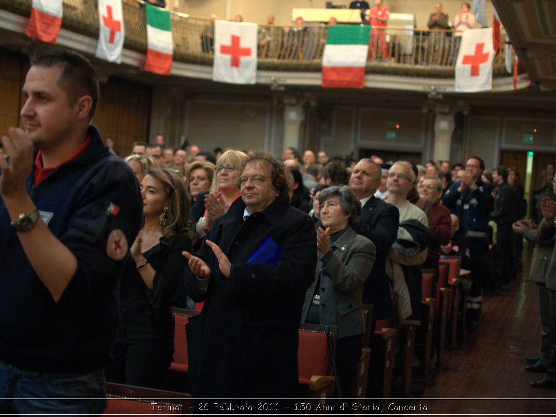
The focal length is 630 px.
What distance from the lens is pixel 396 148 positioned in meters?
16.4

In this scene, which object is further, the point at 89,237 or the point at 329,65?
the point at 329,65

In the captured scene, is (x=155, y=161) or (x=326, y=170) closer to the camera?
(x=155, y=161)

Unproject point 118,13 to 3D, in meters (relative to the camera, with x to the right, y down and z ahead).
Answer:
(-2.99, -3.64, 11.90)

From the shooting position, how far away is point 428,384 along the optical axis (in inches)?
197

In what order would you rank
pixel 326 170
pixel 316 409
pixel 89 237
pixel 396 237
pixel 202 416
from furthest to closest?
1. pixel 326 170
2. pixel 396 237
3. pixel 316 409
4. pixel 202 416
5. pixel 89 237

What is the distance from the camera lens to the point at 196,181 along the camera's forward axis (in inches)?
208

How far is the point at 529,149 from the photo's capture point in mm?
15404

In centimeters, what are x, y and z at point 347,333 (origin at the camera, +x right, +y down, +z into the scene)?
(38, 67, 340)

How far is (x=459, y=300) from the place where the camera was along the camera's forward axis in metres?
6.56

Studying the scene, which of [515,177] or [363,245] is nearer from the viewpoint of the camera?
[363,245]

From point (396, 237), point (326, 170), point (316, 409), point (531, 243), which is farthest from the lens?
point (531, 243)

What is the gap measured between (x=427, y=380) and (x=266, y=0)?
14.6 m

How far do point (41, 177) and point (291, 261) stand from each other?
1151 mm

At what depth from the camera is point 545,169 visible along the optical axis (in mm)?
14668

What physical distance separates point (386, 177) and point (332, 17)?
29.1ft

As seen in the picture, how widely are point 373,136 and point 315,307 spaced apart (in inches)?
526

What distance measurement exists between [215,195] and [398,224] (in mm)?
1301

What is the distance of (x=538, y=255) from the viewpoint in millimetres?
5257

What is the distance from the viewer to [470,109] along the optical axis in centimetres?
1553

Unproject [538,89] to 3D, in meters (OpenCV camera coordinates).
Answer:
(5.25, -2.40, 12.69)

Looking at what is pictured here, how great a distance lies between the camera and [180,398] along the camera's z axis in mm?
1921

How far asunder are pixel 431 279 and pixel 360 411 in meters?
1.89
